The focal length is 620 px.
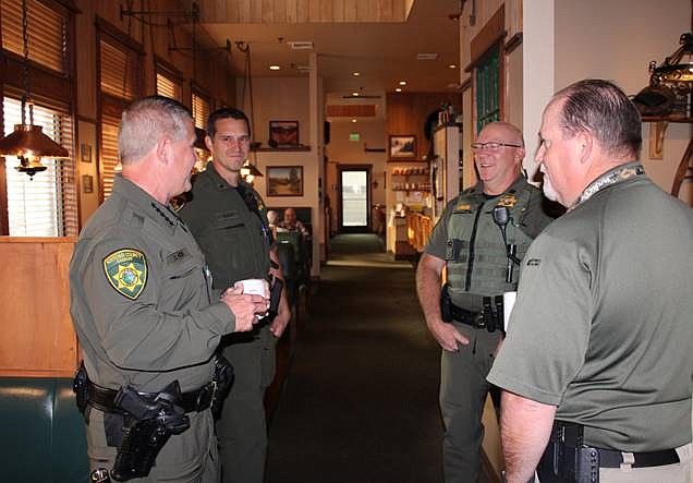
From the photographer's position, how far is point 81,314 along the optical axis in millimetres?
1835

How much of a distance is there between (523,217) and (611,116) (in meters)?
1.41

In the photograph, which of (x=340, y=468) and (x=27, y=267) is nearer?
(x=27, y=267)

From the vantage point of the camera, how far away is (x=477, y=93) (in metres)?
4.40

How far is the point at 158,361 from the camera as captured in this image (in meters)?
1.79

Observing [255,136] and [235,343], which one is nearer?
[235,343]

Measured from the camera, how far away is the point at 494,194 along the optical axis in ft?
9.63

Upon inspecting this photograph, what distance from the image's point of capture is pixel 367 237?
70.9 feet

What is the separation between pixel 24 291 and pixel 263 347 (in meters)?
1.04

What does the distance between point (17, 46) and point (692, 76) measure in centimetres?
455

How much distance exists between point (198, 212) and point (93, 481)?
1.31 meters

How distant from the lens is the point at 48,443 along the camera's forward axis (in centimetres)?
218

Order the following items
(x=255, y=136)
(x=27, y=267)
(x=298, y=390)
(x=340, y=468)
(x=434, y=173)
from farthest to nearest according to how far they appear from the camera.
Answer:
(x=255, y=136) → (x=434, y=173) → (x=298, y=390) → (x=340, y=468) → (x=27, y=267)

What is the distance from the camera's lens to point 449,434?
291 centimetres

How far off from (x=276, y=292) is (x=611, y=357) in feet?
5.60

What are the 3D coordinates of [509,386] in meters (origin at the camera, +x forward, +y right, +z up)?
(1.41, 0.37, -0.33)

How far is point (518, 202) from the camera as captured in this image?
282 cm

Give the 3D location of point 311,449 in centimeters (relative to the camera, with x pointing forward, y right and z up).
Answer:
(384, -22, -130)

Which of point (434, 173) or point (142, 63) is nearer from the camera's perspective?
point (142, 63)

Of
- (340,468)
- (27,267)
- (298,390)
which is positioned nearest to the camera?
(27,267)

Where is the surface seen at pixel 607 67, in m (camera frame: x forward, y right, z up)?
(3.47, 1.47, 0.98)

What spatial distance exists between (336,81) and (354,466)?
422 inches

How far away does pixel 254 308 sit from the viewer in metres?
1.98
